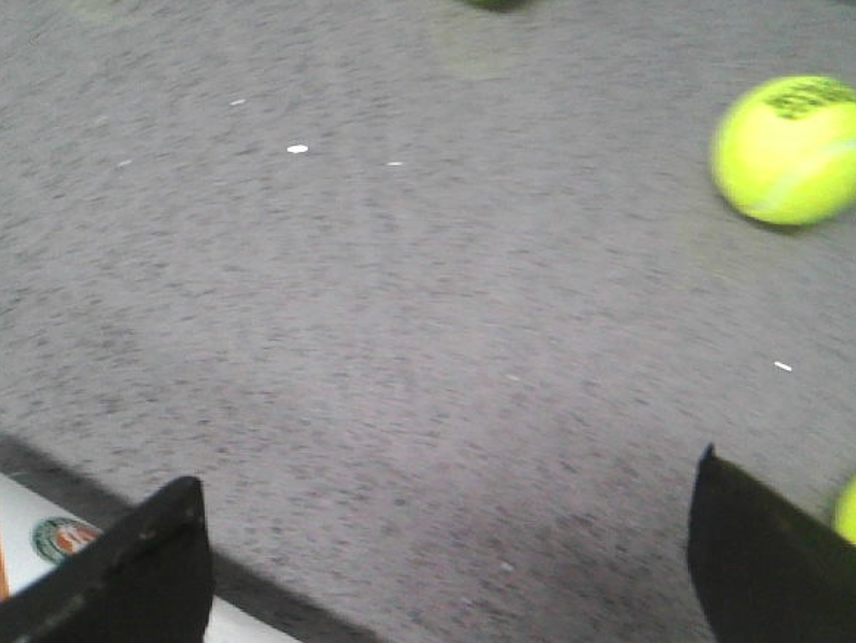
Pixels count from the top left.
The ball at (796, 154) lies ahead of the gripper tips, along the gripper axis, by 8.6 in.
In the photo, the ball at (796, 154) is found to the right of the gripper.
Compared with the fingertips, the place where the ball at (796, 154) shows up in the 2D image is higher.
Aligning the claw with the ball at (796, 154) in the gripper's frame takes 6.0 in right and 1.2 in up.
